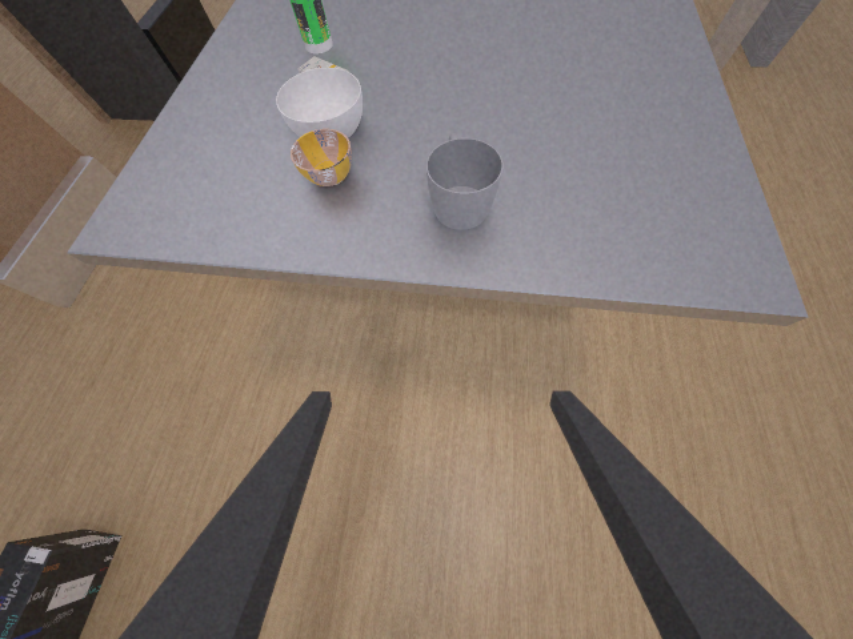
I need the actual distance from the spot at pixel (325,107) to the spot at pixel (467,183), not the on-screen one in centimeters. Approx. 29 cm
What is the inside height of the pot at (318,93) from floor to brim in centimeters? Approx. 5 cm
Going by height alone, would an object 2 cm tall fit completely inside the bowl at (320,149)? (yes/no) Yes
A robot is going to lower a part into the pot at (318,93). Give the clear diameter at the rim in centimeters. Approx. 12 cm
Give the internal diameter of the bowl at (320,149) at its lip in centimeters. Approx. 8 cm
